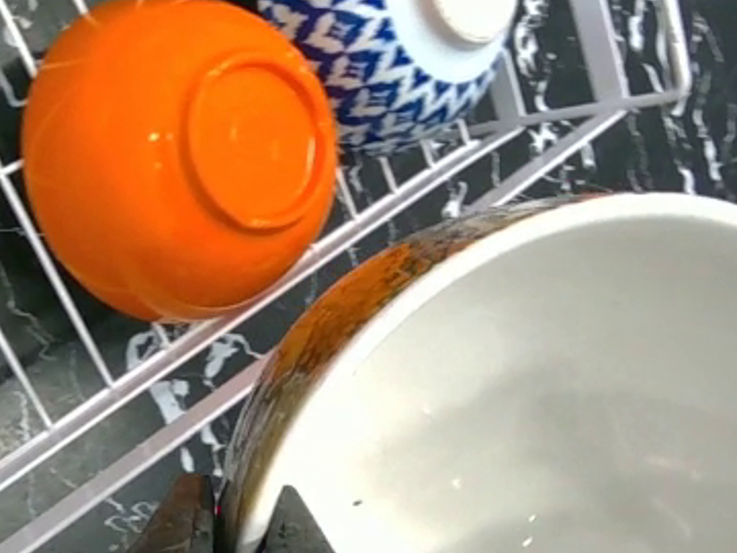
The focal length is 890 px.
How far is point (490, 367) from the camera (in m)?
0.173
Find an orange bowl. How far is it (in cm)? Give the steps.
Pixel: (177, 117)
Endpoints: (23, 155), (334, 155)
Size in the image = 334 − 23 = 311 px
Actual size ≈ 10.2 cm
Distance from the camera = focal length × actual size ÷ size in the image = 890 × 10.2 ÷ 311 = 29.2 cm
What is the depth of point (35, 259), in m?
0.345
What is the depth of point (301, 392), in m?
0.122
